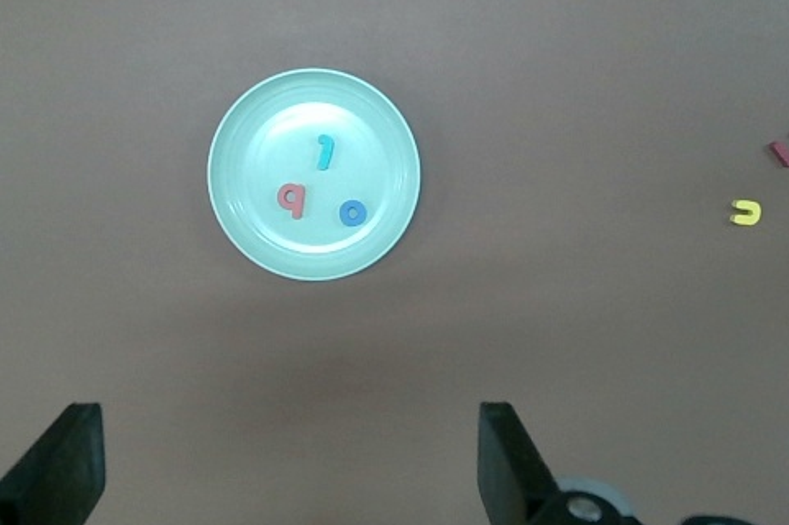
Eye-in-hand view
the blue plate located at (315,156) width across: 0.196 m.
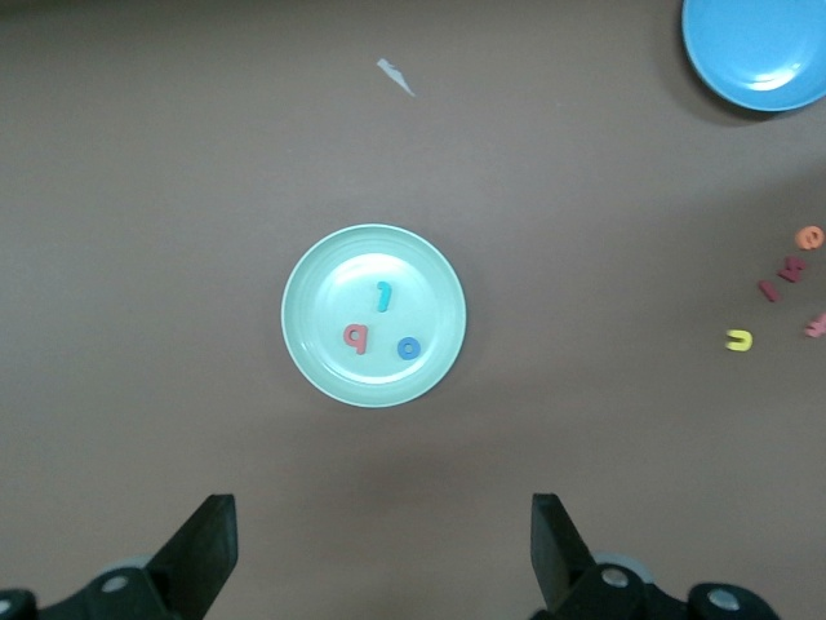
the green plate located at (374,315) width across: 0.198 m.
